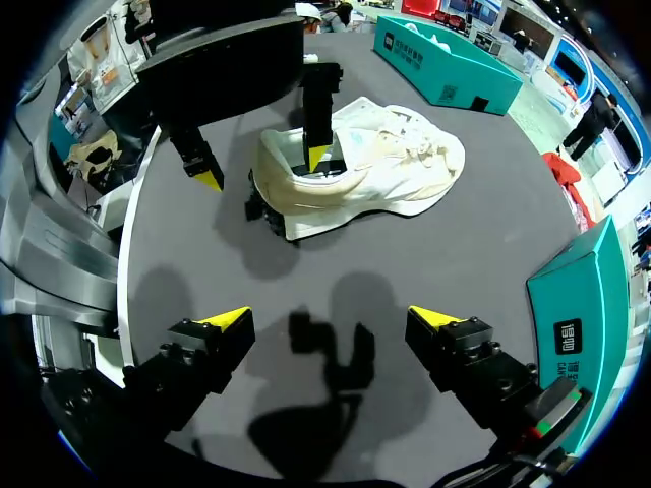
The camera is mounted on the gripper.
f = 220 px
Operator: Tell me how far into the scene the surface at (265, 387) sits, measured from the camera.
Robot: around 18.5 centimeters
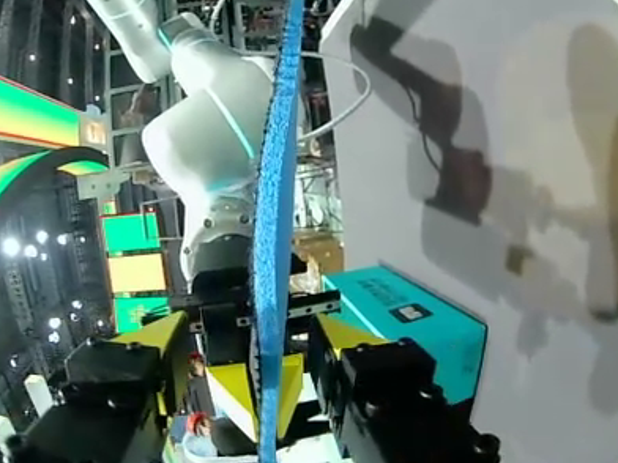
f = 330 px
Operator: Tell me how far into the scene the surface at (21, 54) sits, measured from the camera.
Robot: around 317.8 centimeters
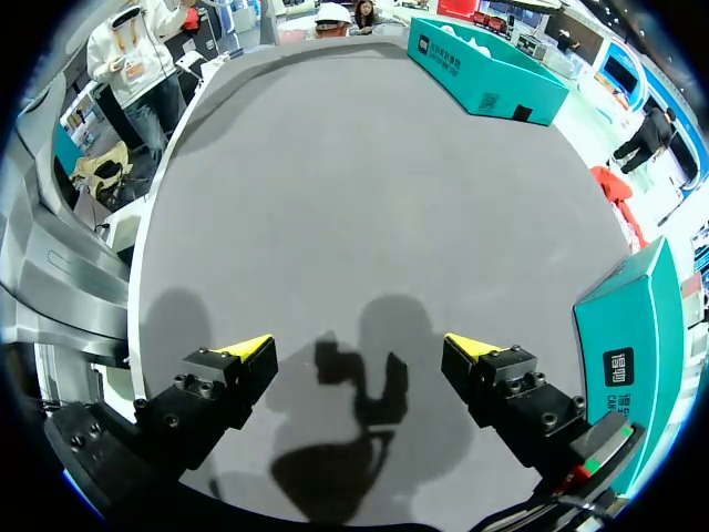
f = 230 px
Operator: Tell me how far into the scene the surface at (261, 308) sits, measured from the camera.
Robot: around 23.2 centimeters
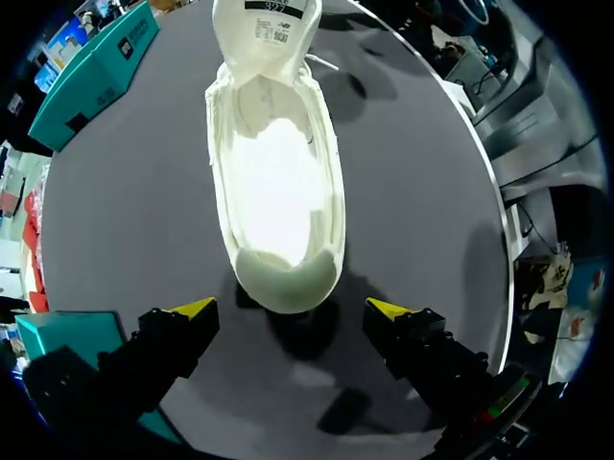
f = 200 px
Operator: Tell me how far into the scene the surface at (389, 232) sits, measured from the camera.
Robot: around 20.2 centimeters
